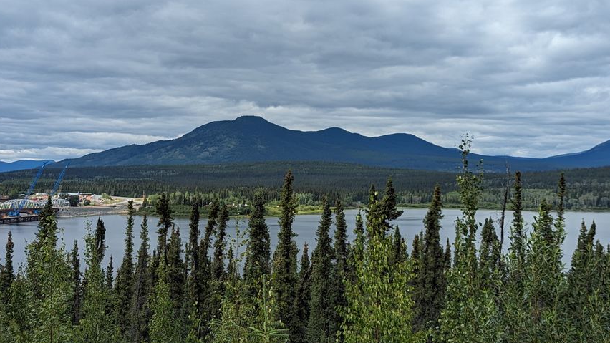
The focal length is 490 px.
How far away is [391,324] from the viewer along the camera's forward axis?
737 inches

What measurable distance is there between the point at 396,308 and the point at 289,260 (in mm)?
36947

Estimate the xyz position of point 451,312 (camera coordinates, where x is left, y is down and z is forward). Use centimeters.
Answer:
(-612, 591, 2127)

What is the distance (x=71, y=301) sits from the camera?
4062 cm

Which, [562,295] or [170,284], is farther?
[170,284]

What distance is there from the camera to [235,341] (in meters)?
20.8

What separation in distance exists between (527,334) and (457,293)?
170 inches

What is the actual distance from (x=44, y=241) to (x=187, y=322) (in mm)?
43460

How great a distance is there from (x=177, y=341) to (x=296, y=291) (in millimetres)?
14064

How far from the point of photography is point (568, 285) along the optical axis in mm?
21241

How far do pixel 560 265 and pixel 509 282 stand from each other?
2088 millimetres

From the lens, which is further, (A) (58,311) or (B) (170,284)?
(B) (170,284)

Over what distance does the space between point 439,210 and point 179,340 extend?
112ft

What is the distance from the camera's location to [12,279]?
73.3 meters

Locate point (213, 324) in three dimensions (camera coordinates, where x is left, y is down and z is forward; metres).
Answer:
(3.56, 5.91, 19.15)

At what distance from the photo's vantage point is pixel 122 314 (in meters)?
69.9

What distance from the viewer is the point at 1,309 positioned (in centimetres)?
4229

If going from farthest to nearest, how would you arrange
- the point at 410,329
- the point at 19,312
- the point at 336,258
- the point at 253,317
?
the point at 336,258
the point at 19,312
the point at 253,317
the point at 410,329

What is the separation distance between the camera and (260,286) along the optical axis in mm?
20136

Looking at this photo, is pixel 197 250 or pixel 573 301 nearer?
pixel 573 301

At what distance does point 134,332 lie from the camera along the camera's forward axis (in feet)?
218

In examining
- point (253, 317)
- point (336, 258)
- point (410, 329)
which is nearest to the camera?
point (410, 329)

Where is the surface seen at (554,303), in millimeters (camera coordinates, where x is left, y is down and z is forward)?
(-9242, 4907, 19014)
